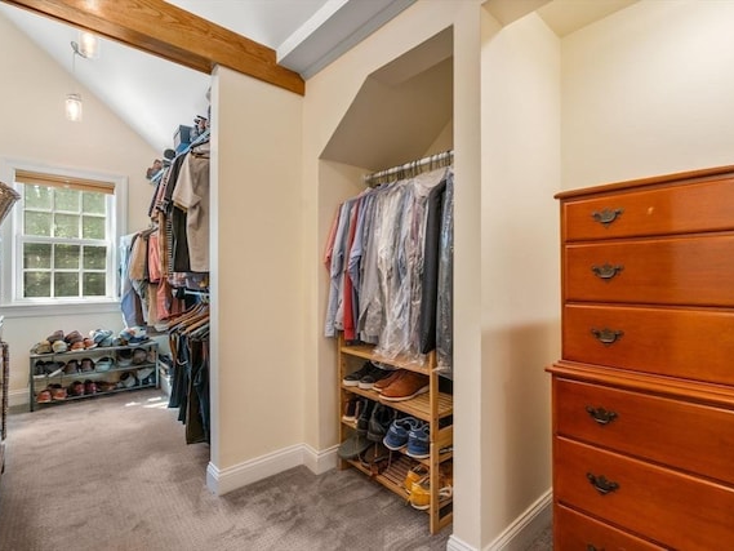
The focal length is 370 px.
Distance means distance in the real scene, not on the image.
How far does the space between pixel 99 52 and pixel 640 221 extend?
3759 millimetres

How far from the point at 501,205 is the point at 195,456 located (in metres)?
2.33

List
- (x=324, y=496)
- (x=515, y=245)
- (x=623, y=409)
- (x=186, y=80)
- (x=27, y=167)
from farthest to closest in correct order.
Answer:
(x=27, y=167) > (x=186, y=80) > (x=324, y=496) > (x=515, y=245) > (x=623, y=409)

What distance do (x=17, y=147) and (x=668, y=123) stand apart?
15.6ft

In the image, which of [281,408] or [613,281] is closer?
[613,281]

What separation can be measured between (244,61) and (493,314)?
180 cm

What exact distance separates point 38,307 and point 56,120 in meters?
1.75

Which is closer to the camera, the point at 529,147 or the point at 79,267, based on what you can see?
the point at 529,147

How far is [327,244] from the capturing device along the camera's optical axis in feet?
7.04

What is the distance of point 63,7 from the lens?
151 cm

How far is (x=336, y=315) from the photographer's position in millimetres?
2067

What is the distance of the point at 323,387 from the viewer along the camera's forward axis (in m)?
2.16

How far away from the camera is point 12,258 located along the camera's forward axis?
136 inches

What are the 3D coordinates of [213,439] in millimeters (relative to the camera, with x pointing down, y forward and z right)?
(858, 1954, -801)

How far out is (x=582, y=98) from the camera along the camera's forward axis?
5.71ft

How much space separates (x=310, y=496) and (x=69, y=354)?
9.53 feet

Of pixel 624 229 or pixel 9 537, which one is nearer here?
pixel 624 229

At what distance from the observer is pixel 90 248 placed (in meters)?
3.93

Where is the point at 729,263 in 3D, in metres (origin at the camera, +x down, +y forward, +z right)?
(-0.03, 0.88, 0.90)

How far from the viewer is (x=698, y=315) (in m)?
0.92

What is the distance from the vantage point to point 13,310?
3.41 metres

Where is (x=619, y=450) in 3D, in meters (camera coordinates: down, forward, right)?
(0.50, 1.03, 0.72)

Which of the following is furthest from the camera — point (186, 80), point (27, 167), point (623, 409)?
point (27, 167)
